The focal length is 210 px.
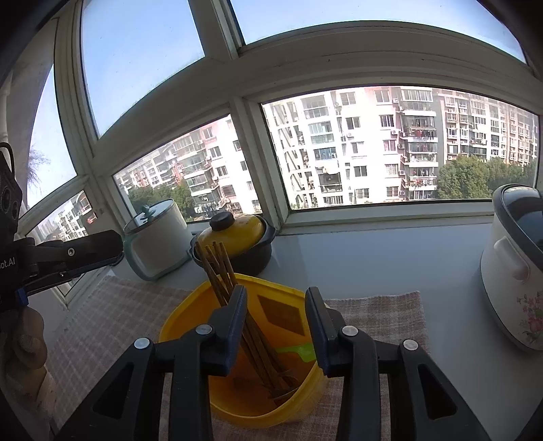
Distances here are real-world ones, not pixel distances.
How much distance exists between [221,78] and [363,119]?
0.307 metres

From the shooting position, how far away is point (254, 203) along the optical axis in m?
0.564

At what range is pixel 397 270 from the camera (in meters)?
0.320

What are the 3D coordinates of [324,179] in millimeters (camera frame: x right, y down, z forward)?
(121, -133, 470)

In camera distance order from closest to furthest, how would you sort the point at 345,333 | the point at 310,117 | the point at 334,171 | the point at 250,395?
the point at 345,333
the point at 250,395
the point at 310,117
the point at 334,171

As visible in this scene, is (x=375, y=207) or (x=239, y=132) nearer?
(x=239, y=132)

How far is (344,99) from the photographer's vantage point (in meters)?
0.346

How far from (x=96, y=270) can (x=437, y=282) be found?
3.530 ft

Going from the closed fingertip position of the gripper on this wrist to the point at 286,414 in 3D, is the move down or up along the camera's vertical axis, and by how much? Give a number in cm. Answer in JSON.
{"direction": "down", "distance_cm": 6.9}

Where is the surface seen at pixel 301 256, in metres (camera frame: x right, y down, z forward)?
(0.058, 0.042, 0.427)

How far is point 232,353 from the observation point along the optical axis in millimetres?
75

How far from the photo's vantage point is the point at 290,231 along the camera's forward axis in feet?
1.686

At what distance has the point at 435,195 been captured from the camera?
1.304ft

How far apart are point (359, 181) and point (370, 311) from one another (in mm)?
303

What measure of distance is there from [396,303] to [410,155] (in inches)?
12.79

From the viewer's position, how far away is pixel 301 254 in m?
0.433

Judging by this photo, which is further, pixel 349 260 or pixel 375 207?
pixel 375 207

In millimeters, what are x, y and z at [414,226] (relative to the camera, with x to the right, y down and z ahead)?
(321, -23, 399)

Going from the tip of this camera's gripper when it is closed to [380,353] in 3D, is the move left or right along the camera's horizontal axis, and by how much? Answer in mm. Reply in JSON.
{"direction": "right", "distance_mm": 43}

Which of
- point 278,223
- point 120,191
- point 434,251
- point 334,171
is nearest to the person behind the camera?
point 434,251

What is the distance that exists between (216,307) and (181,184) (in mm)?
512

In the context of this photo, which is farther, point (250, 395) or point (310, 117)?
point (310, 117)

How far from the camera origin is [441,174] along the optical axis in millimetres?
363

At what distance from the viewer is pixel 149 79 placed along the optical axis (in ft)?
1.207

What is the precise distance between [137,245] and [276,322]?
397 mm

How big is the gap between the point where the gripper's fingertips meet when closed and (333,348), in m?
0.062

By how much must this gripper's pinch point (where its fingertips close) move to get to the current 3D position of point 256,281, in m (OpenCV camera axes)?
(-0.017, 0.006, 0.065)
